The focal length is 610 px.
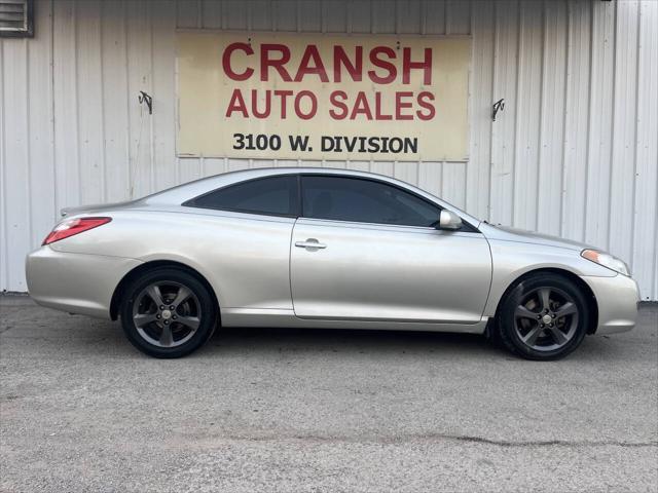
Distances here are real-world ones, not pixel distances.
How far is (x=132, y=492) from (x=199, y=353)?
2285 millimetres

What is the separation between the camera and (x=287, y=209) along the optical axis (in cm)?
514

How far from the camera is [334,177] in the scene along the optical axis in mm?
5270

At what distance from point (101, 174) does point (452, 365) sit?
199 inches

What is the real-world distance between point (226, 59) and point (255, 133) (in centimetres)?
98

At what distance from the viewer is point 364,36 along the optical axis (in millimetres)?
7648

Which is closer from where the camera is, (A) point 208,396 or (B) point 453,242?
(A) point 208,396

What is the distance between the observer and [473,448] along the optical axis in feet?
11.6

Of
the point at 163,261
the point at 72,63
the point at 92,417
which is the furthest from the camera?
the point at 72,63

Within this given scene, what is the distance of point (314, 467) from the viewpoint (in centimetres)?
327

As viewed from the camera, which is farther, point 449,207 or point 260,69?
point 260,69

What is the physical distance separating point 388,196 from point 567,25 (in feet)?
14.0

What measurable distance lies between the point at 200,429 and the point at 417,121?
5210mm

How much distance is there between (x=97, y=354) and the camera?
5227 millimetres

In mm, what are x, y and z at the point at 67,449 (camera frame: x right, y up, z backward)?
(-1471, -1141, -3441)

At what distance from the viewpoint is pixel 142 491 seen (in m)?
3.00

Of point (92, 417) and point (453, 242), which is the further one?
point (453, 242)

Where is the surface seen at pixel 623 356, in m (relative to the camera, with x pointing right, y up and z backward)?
(2.64, -0.99, -5.49)

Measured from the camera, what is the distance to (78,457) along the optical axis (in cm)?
334

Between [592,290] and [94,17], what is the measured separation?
652 cm

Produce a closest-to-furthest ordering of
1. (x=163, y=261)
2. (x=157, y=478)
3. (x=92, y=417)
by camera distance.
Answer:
1. (x=157, y=478)
2. (x=92, y=417)
3. (x=163, y=261)

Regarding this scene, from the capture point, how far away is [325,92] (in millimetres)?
7688

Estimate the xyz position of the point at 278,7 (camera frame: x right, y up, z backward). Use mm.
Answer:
(-633, 2975, -7621)
